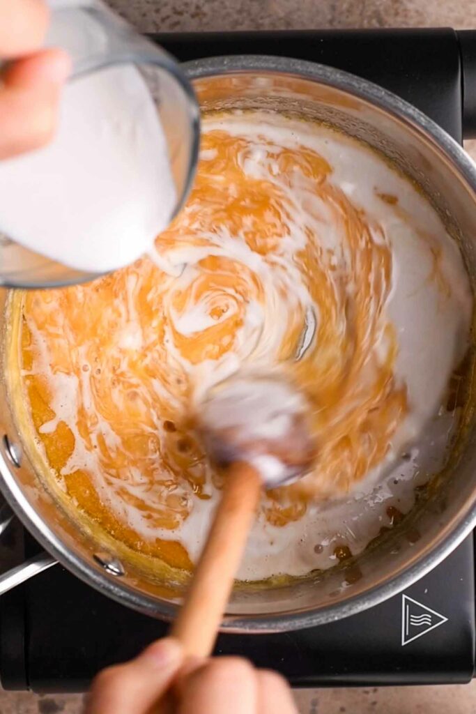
<question>I'm about to grab the wooden spoon handle at <217, 562>. How wide is it?</question>
<answer>around 16 mm</answer>
<question>Depth reading at the triangle logo on cooktop at <417, 620>?</question>
<answer>around 581 mm</answer>
<question>How about the spoon head at <258, 427>, does it exceed 30 mm across? Yes or no?</question>
<answer>yes</answer>
<question>Could you tell me whether the triangle logo on cooktop at <417, 620> would fit into a gap 10 mm wide? Yes or no?</question>
<answer>no</answer>
<question>Distance of the wooden spoon handle at <217, 562> from the lens?</question>
<answer>around 483 mm</answer>
